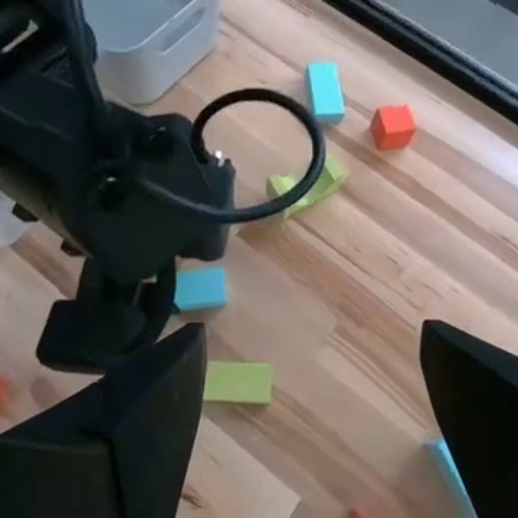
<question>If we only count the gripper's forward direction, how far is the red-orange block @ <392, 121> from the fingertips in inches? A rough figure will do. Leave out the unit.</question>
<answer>14</answer>
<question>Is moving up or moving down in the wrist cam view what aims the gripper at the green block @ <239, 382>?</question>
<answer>down</answer>
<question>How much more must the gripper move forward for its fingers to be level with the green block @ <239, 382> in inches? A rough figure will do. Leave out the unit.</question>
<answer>8</answer>
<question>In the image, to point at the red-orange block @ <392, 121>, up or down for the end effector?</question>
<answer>up</answer>
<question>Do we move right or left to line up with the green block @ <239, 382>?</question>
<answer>left</answer>
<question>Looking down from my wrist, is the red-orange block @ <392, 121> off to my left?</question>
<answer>No</answer>
